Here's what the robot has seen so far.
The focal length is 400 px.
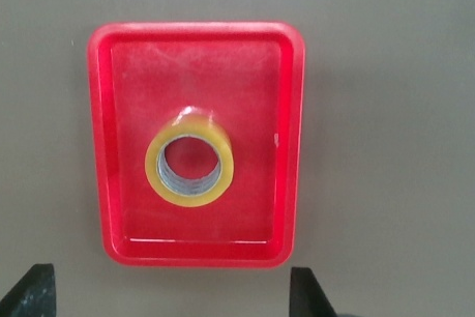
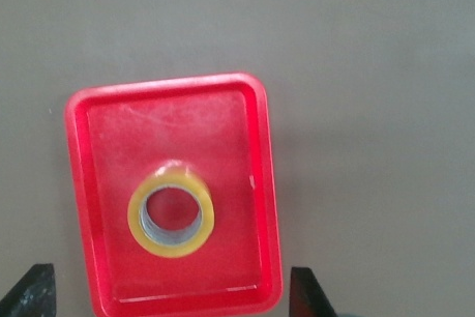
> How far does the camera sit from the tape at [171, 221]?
Roughly 22.5 inches
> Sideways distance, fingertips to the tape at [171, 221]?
Left: 1.2 inches
